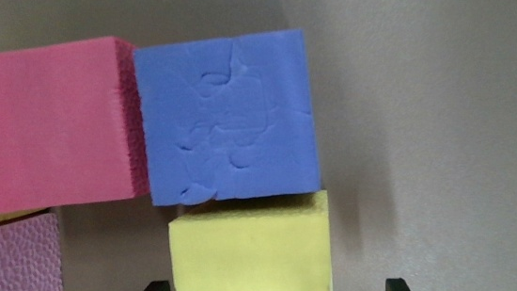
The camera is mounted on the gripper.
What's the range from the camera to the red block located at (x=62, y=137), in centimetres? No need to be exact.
Looks like 14 centimetres.
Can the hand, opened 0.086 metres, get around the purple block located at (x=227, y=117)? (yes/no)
Yes
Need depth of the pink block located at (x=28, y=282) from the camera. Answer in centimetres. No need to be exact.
That's 18 centimetres.
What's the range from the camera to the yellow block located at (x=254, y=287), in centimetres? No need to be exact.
Looks like 13 centimetres.
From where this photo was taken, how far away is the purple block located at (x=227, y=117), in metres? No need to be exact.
0.13 metres or so.
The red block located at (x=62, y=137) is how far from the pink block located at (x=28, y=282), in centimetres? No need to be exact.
9 centimetres or so.
